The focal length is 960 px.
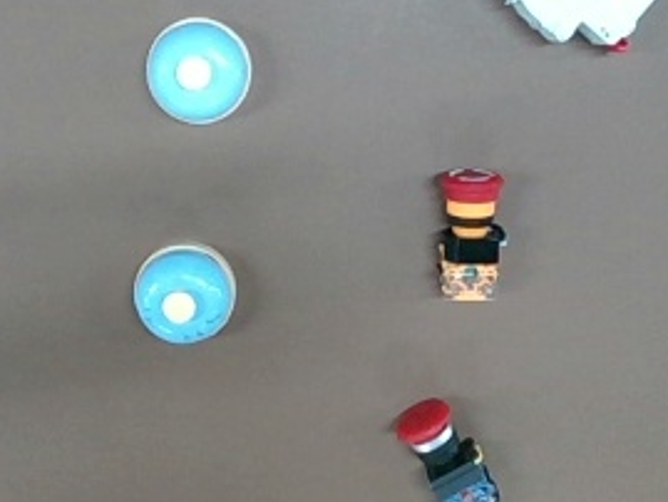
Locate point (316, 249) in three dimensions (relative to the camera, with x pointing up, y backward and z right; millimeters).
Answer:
(1, -612, -12)

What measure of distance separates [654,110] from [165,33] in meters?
0.301

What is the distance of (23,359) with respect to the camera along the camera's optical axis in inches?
24.70

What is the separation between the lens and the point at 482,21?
1.908ft

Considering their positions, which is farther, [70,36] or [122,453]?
[122,453]

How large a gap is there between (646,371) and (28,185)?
1.357 feet

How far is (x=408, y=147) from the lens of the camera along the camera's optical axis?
59.8cm

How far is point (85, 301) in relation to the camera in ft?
2.031

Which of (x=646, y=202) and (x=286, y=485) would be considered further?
(x=286, y=485)

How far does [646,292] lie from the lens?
618mm

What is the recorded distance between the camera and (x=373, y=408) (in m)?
0.635

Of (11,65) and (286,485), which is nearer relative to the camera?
(11,65)

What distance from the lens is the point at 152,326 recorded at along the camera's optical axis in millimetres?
586

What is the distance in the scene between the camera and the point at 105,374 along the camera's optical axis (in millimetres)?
630

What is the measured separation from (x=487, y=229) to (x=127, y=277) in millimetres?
229

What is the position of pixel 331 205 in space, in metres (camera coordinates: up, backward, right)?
(0.029, -0.606, -0.002)

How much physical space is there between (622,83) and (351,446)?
0.288 metres

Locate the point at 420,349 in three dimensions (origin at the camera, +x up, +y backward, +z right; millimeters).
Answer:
(-63, -626, 55)

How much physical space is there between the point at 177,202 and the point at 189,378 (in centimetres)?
11.7

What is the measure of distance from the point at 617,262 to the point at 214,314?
25.4 cm

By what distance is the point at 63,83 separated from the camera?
23.17 inches
